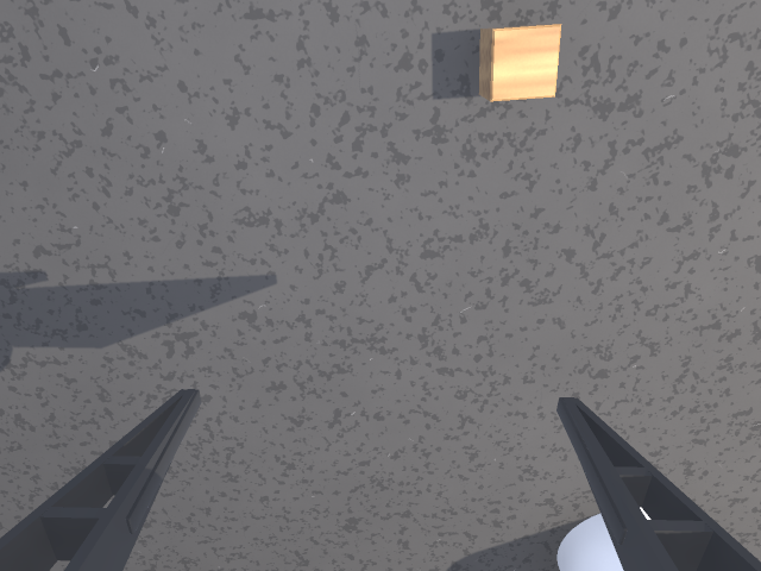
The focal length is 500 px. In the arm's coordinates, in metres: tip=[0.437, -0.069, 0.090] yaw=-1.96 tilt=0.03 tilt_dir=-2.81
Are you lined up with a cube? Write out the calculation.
Cube: pixel (519, 62)
Where the gripper would land: (376, 239)
Gap right in the picture ≈ 0.048 m
Gap up in the picture ≈ 0.076 m
Picture right, in the arm's axes = (cos(yaw), sin(yaw)) = (cos(-1.96), sin(-1.96)) = (-0.379, -0.925)
Picture up, in the arm's axes = (-sin(yaw), cos(yaw)) = (0.925, -0.379)
Move = gap right × picture right + gap up × picture up = 0.048 × (-0.379, -0.925) + 0.076 × (0.925, -0.379) = (0.052, -0.073) m
Target = tip + move = (0.437, -0.069) + (0.052, -0.073) = (0.489, -0.142) m
Length of the move = √(0.052² + (-0.073)²) = 0.090 m
Lined up (within 0.02 m)? 0.090 ≥ 0.02, so no
